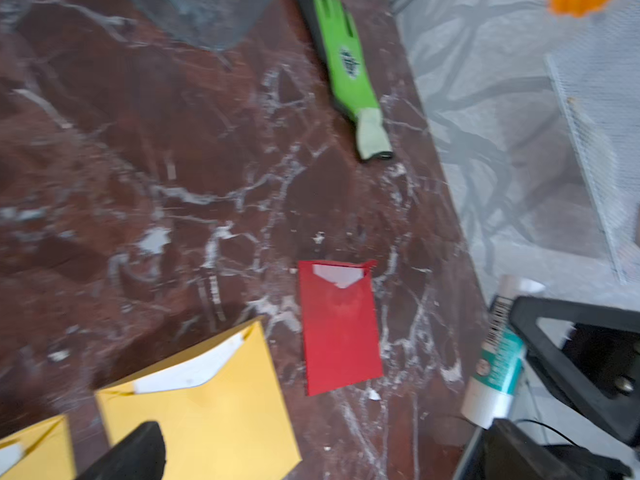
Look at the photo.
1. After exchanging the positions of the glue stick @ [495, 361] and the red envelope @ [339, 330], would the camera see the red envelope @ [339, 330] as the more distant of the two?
no
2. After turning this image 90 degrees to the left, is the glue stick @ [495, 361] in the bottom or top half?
top
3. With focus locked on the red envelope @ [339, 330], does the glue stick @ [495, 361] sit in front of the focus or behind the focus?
in front of the focus
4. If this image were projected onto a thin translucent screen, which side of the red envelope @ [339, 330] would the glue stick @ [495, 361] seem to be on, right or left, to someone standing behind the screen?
left
